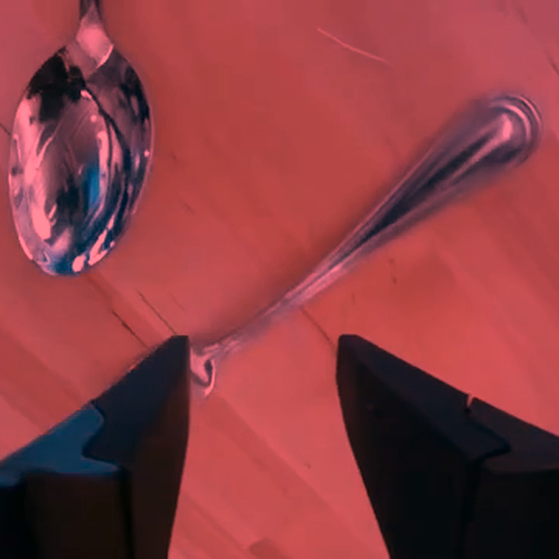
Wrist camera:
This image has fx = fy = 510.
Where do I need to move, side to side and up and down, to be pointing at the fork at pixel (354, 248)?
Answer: right: 3.0 cm; up: 0.7 cm
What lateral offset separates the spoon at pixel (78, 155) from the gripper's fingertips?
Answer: left: 5.3 cm
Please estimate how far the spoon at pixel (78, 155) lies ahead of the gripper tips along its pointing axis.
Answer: 4.8 cm
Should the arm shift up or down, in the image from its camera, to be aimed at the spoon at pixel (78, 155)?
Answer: up
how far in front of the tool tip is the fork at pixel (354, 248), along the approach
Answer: 6.0 cm
